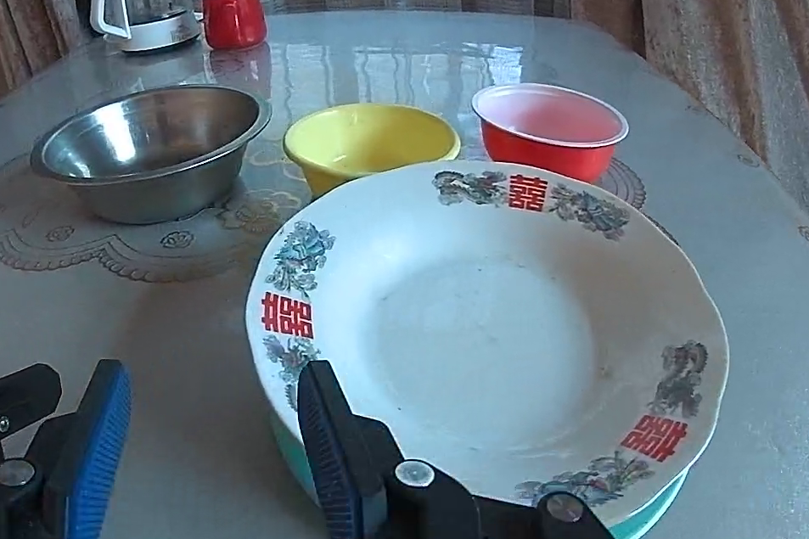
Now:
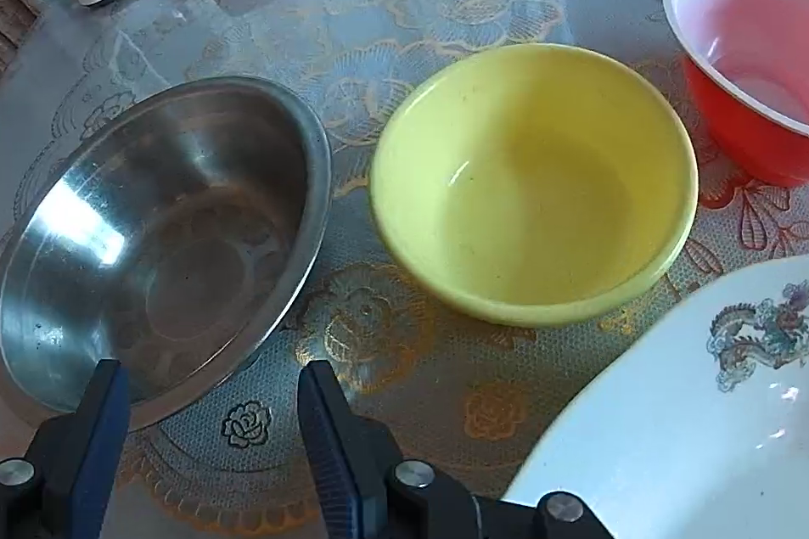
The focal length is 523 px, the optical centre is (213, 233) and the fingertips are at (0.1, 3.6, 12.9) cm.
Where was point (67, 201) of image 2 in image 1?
[112, 115]
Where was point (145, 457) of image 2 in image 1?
[104, 250]
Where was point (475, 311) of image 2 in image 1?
[323, 169]
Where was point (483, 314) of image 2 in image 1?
[324, 172]
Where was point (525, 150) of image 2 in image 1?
[377, 160]
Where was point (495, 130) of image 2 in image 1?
[364, 145]
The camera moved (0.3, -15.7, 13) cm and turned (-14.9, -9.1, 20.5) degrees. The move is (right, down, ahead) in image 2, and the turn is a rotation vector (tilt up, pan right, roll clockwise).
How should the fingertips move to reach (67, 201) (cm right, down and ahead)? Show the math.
Same point in image 1: (112, 115)
Lens distortion: small
Without the rotation = (112, 115) rotated by (14.9, 9.1, -20.5) degrees = (128, 0)
Disparity in y = 0 - 201 = -201 px
Pixels from centre = 0 - 233 = -233 px
Depth = (focal length · move down - pixels from centre · move ahead) / disparity = (523 · (-15.7) - (-233) · 13) / (-201) = (-8211.1 - (-3029)) / (-201) = -5182.1 / (-201) = 25.8 cm
Right of the camera ≈ -7.4 cm
Down from the camera ≈ -1.6 cm
From the fingertips = (right, down, depth) - fingertips = (-7.4, -1.6, 25.8) - (0.1, 3.6, 12.9) = (-7.5, -5.2, 12.9) cm
If I closed now, would that point be between the fingertips? no
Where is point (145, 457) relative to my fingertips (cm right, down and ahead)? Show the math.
Same point in image 1: (104, 250)
Lens distortion: large, but it has little effect on this depth
Without the rotation = (104, 250) rotated by (14.9, 9.1, -20.5) degrees = (175, 138)
Disparity in y = 138 - 457 = -319 px
Pixels from centre = 138 - 233 = -95 px
Depth = (focal length · move down - pixels from centre · move ahead) / disparity = (523 · (-15.7) - (-95) · 13) / (-319) = (-8211.1 - (-1235)) / (-319) = -6976.1 / (-319) = 21.9 cm
Right of the camera ≈ -3.1 cm
Down from the camera ≈ 10.0 cm
From the fingertips = (right, down, depth) - fingertips = (-3.1, 10.0, 21.9) - (0.1, 3.6, 12.9) = (-3.2, 6.4, 9.0) cm
If I closed now, would that point be between the fingertips? no
